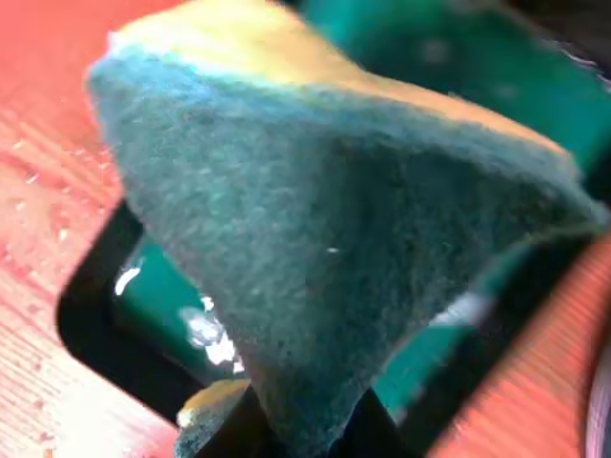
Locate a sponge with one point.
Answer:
(331,242)

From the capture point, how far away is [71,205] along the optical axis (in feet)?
0.75

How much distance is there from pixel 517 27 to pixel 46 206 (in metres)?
0.27

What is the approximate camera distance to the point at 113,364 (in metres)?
0.20

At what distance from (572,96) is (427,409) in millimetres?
182

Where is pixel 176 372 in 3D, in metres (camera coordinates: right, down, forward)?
(-0.072, 0.080, 0.230)

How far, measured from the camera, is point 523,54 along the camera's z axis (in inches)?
8.20

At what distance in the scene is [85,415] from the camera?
24.0 cm

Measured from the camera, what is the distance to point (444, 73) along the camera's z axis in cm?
21.1

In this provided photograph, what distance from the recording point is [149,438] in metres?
0.24

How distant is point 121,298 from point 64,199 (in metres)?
0.06

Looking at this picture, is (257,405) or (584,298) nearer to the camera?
(257,405)

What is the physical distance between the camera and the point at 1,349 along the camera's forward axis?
0.24 m

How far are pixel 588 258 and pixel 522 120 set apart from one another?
0.272 feet

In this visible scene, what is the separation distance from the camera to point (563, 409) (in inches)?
8.92

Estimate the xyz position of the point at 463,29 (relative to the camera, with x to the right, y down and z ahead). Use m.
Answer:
(0.081, -0.101, 0.209)

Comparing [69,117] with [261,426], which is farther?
[69,117]
